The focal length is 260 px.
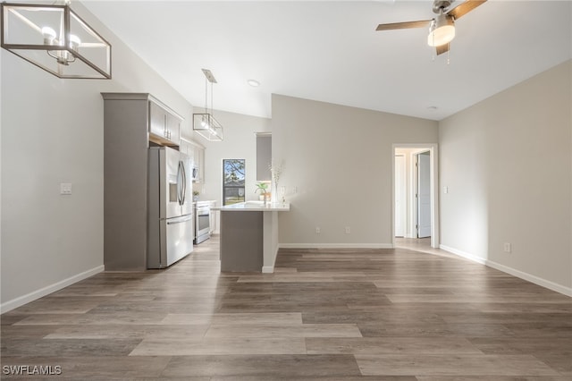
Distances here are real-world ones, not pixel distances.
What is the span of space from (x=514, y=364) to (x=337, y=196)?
368 cm

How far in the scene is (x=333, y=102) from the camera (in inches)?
202

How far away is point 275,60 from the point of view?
3.79m

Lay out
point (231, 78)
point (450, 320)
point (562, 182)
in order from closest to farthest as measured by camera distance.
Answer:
1. point (450, 320)
2. point (562, 182)
3. point (231, 78)

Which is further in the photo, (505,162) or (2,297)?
(505,162)

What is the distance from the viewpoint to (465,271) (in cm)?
365

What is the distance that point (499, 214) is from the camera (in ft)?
12.2

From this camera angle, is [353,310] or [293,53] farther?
[293,53]

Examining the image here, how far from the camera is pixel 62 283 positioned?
2.96m

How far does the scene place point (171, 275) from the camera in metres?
3.45

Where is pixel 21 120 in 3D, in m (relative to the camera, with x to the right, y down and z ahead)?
(-2.53, -0.67, 2.51)

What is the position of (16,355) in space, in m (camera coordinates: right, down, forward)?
(-1.79, 1.10, 1.74)

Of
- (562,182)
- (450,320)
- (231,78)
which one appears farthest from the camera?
(231,78)

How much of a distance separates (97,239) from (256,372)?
3.07 m

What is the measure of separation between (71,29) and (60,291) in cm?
266

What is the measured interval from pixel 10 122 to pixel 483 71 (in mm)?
5113

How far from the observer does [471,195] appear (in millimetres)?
4289

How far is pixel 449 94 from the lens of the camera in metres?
3.99

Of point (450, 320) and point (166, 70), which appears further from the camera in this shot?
point (166, 70)

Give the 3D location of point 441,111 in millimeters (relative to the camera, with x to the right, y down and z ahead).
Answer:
(2791, -1415, 4691)

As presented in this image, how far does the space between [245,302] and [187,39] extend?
3.45 m

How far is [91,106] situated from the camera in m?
3.41

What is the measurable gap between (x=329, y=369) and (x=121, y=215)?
3.34 metres
